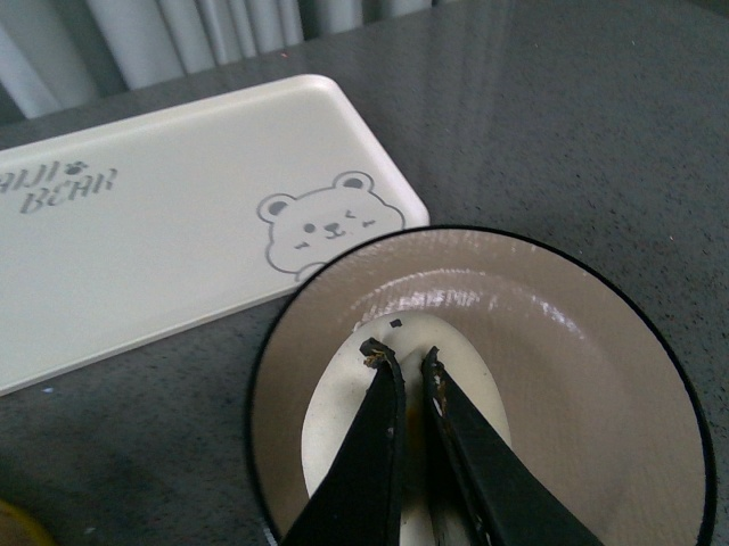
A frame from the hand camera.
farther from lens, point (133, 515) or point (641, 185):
point (641, 185)
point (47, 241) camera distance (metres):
0.364
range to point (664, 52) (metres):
0.492
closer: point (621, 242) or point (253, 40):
point (621, 242)
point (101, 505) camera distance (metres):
0.236
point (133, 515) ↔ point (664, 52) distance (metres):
0.636
